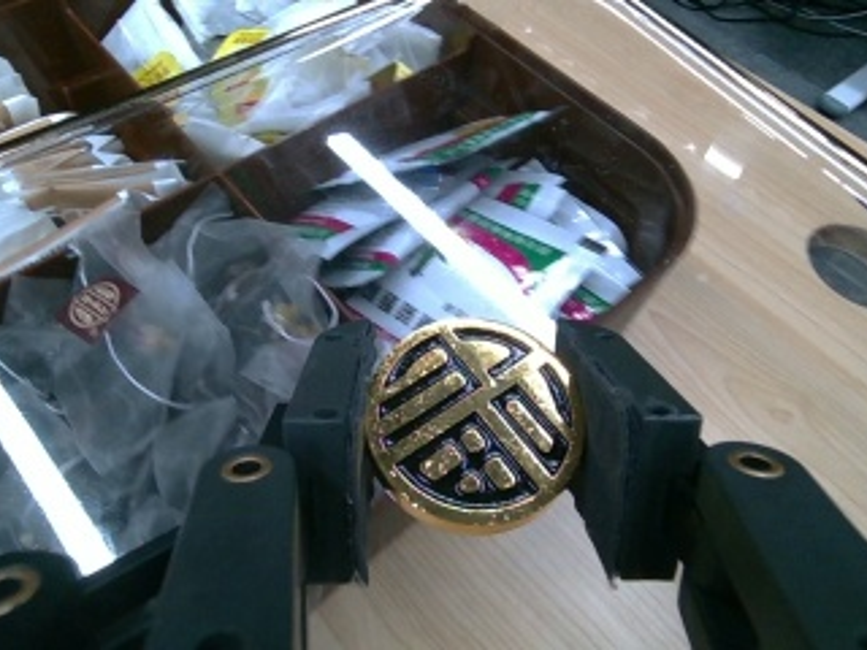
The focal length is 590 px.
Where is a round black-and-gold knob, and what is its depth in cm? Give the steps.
Position in the image: (472, 423)
Edge pixels: (472, 320), (472, 532)
Size in the image = 532 - 320 = 212 px
Actual size ≈ 3.2 cm
Depth = focal length × actual size / size in the image = 590 × 3.2 / 212 = 8.9 cm
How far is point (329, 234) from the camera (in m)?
0.20
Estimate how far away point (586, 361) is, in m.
0.09
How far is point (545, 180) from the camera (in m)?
0.23
